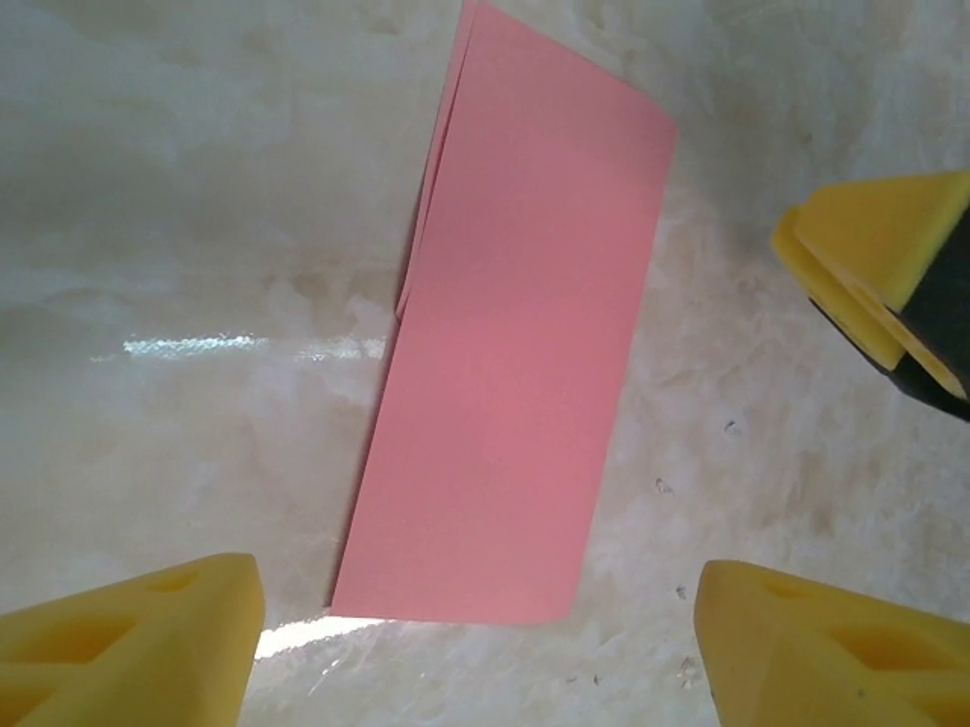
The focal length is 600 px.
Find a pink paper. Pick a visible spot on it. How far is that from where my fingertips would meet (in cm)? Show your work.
Where the fingertips would meet: at (480, 586), depth ≈ 9.4 cm
Pink paper: at (470, 529), depth ≈ 19.8 cm
Forward = object depth - fingertip depth = 19.8 - 9.4 = 10.4 cm
Right of the fingertips ≈ -0.2 cm
Down from the fingertips ≈ 1.9 cm
Distance = √(forward² + right² + down²) = √(10.4² + (-0.2)² + 1.9²) = 10.6 cm
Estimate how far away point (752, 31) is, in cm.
26.4
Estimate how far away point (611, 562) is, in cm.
23.9
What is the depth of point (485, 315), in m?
0.193
